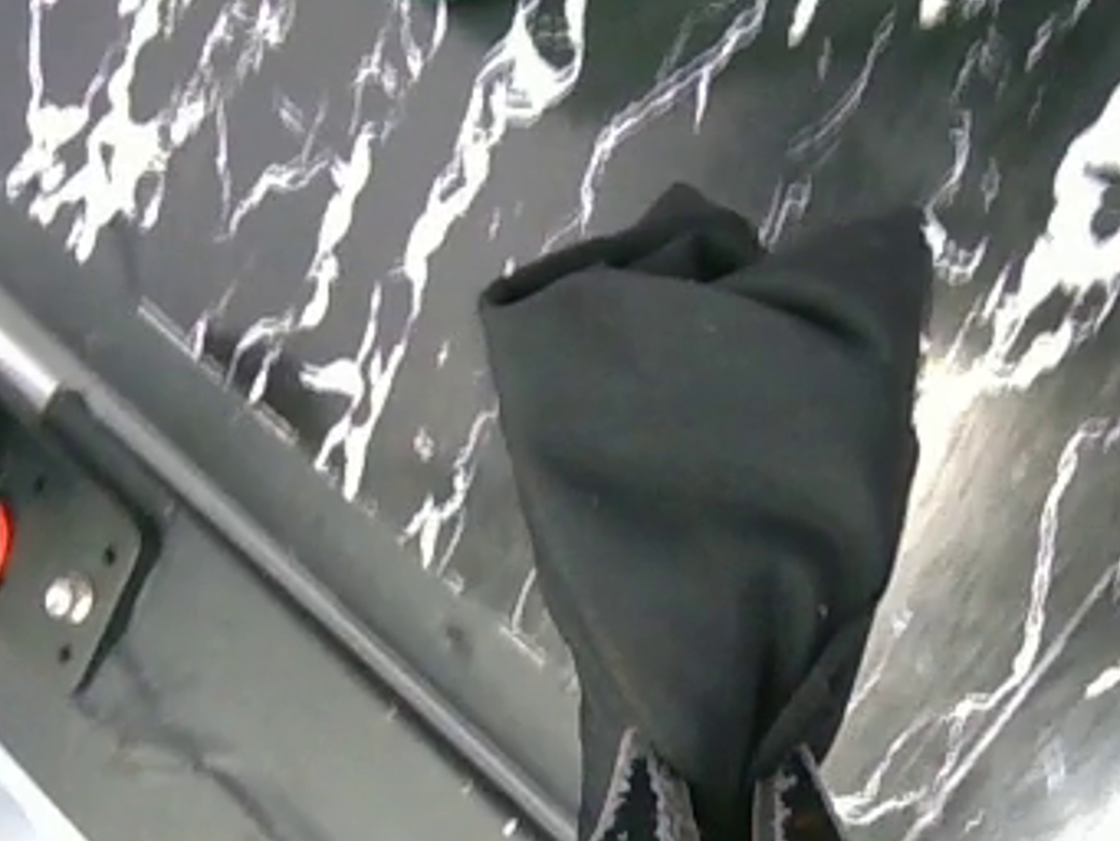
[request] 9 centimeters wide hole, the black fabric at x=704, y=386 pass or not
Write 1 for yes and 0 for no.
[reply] 1
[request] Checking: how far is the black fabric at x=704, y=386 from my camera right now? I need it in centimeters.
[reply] 12.5
